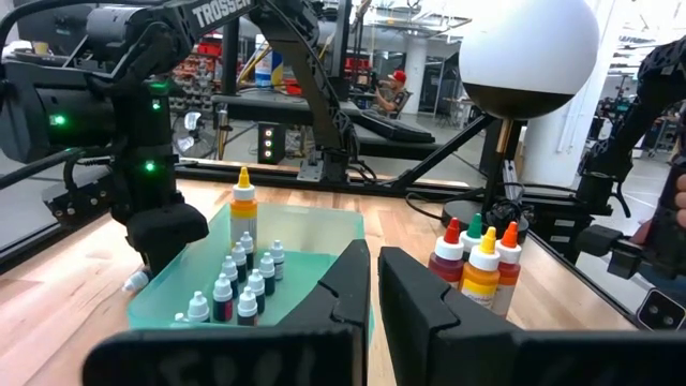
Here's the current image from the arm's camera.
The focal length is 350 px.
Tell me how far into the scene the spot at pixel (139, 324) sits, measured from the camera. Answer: 33.3 centimetres
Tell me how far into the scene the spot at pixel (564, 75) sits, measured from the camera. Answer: 60.6 centimetres
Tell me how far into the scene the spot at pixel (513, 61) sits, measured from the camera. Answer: 62.4 centimetres
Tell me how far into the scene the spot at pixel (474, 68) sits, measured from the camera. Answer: 65.7 centimetres
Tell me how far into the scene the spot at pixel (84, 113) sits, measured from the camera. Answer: 29.8 centimetres
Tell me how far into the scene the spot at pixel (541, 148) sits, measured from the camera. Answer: 354.2 centimetres
